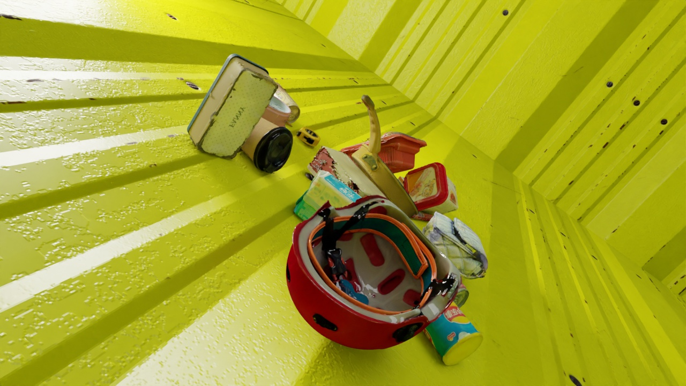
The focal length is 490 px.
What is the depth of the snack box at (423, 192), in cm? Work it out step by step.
Edge pixels: (404, 187), (449, 187)
Physical span ~ 12.6 cm
Span in pixels = 449 - 404 = 45 px
Depth = focal length * physical span / span in pixels = 490 * 12.6 / 45 = 137.2 cm
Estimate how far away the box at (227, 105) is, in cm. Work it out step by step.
Edge pixels: (257, 64), (206, 153)
Physical span ~ 17.7 cm
Span in pixels = sqrt((257 - 206)**2 + (153 - 64)**2) = 103 px
Depth = focal length * physical span / span in pixels = 490 * 17.7 / 103 = 84.2 cm
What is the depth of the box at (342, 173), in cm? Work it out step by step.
Edge pixels: (308, 163), (384, 195)
Physical span ~ 16.6 cm
Span in pixels = sqrt((384 - 308)**2 + (195 - 163)**2) = 82 px
Depth = focal length * physical span / span in pixels = 490 * 16.6 / 82 = 99.2 cm
